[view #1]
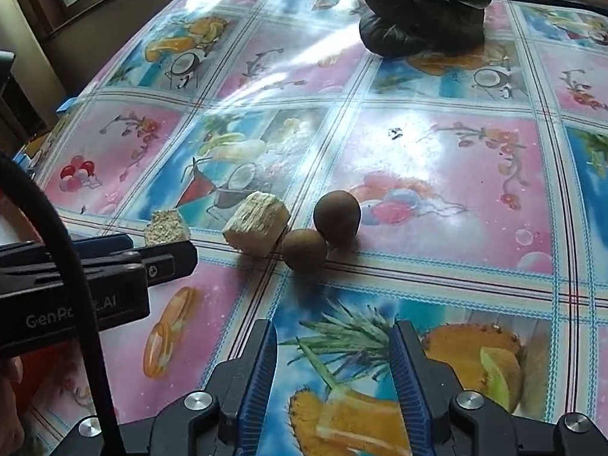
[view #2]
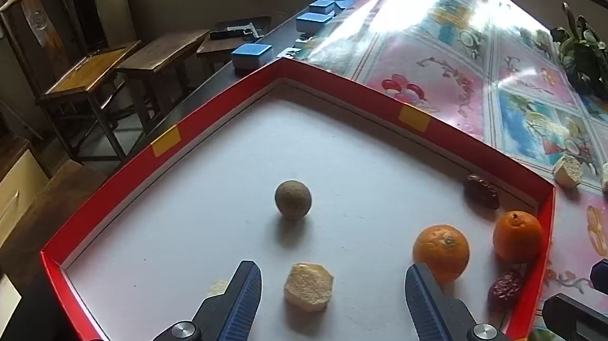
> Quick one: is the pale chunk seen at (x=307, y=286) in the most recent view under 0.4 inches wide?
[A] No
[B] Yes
A
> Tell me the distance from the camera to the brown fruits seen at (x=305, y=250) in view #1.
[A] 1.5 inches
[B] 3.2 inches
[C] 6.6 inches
C
